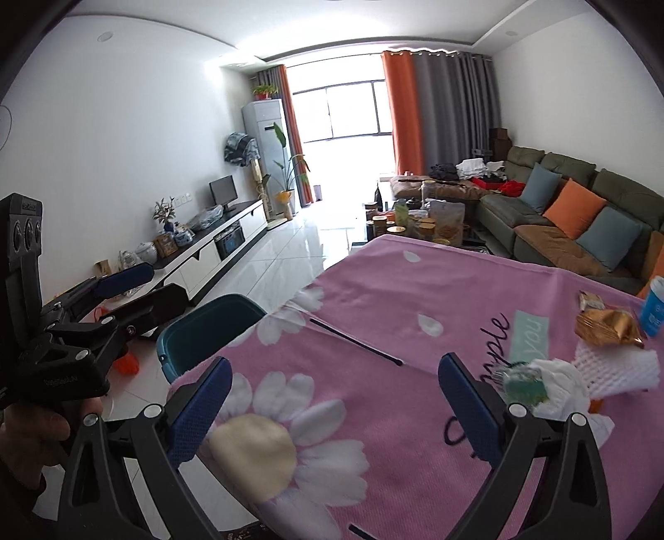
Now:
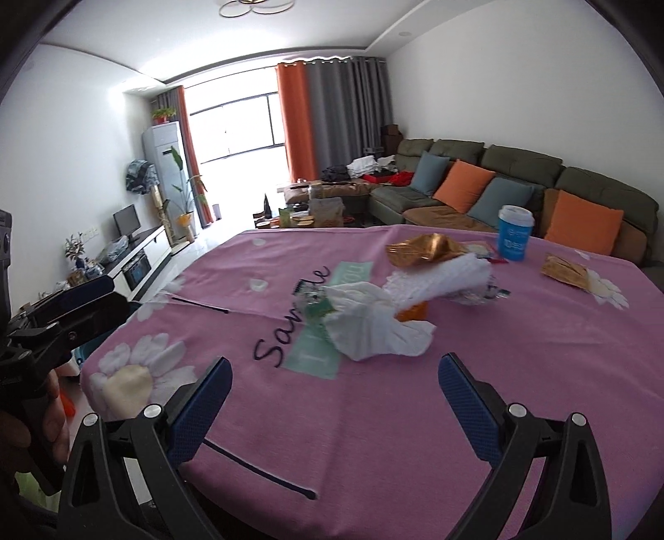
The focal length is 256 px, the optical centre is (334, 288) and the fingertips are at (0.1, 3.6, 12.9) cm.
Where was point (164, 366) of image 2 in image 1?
[315, 433]
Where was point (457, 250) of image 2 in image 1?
[636, 335]
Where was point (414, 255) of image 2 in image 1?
[609, 338]
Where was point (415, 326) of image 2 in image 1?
[598, 420]
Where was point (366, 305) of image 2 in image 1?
[573, 397]
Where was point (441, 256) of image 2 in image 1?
[623, 340]
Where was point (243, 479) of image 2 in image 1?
out of view
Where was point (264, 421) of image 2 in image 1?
[459, 526]
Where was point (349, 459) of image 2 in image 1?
out of view
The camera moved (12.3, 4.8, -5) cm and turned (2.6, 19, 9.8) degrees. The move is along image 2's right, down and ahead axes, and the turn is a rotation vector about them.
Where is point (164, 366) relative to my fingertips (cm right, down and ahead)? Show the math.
Match in image 1: (315, 433)
Lens distortion: large, but it mostly cancels out here
Without the rotation = (315, 433) rotated by (-2.6, -19, -9.8) degrees = (252, 468)
Shift in y = 468 - 366 = 102 px
Pixels from centre = 468 - 288 = 180 px
Depth = (focal length · move down - pixels from centre · move ahead) / shift = (256 · 4.8 - 180 · (-5)) / 102 = (1228.8 - (-900)) / 102 = 2128.8 / 102 = 20.9 cm
Right of the camera ≈ -17.3 cm
Down from the camera ≈ 8.0 cm
Offset = (right, down, depth) - fingertips = (-17.3, 8.0, 20.9) - (0.1, 3.6, 12.9) = (-17.4, 4.4, 8.0) cm
Between the fingers? no
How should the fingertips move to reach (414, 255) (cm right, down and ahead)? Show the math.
Match in image 1: (609, 338)
Lens distortion: too large to triangulate
Estimated depth ≈ 25.6 cm
Right of the camera ≈ 8.3 cm
Down from the camera ≈ -3.4 cm
Offset = (right, down, depth) - fingertips = (8.3, -3.4, 25.6) - (0.1, 3.6, 12.9) = (8.2, -7.0, 12.7) cm
Between the fingers? no
